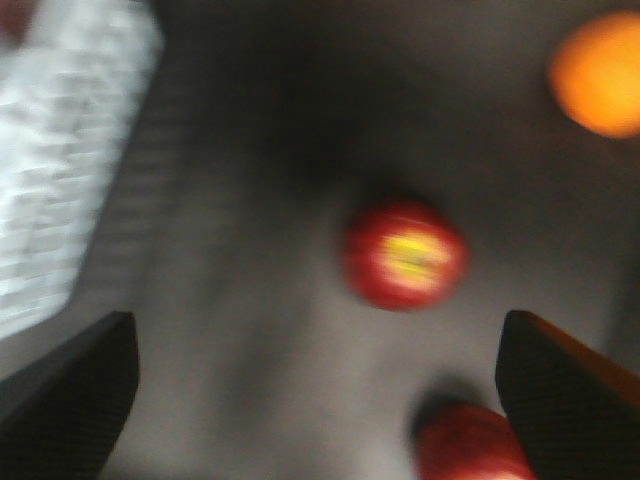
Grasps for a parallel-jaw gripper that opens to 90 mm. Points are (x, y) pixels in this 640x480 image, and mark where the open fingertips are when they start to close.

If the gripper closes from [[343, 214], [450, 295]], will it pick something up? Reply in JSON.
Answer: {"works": true}

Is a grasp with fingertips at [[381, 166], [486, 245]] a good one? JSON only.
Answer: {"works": false, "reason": "slips"}

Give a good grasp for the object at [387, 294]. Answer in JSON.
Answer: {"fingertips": [[392, 187], [399, 325]]}

